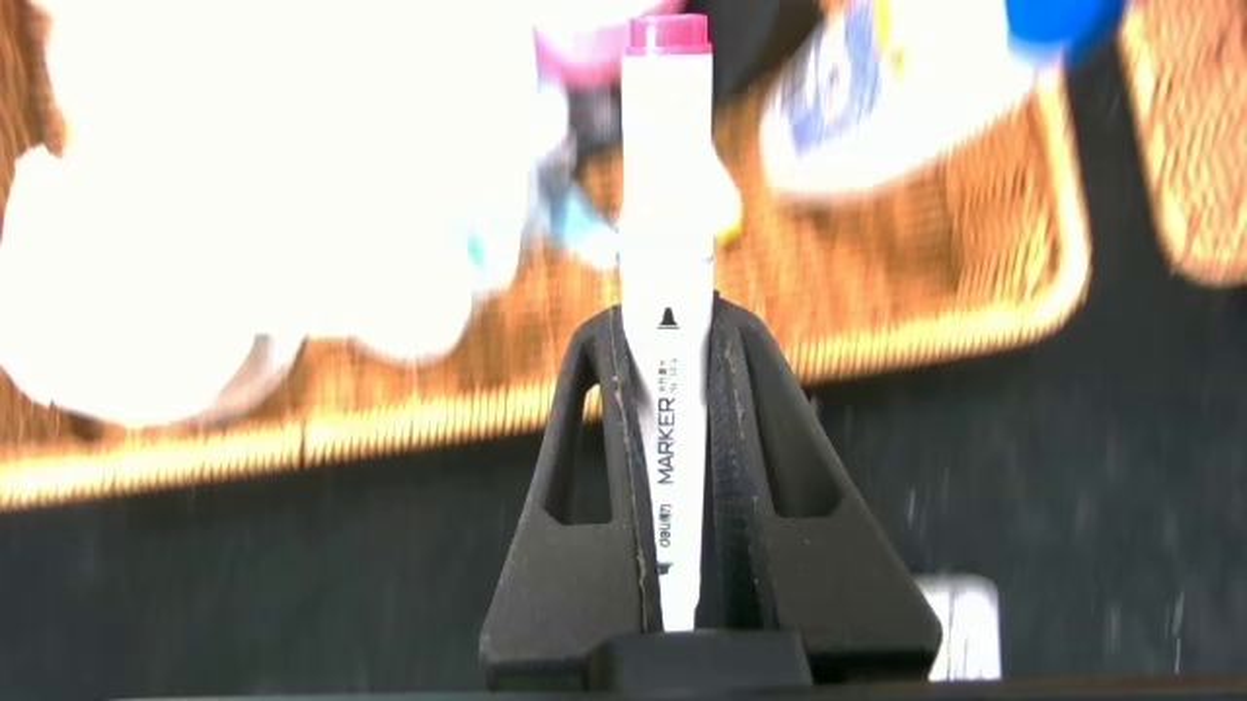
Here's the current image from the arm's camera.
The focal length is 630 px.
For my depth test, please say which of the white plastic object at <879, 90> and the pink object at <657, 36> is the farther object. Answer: white plastic object
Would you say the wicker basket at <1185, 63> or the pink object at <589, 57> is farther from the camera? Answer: wicker basket
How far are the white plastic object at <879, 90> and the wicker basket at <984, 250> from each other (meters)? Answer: 0.105
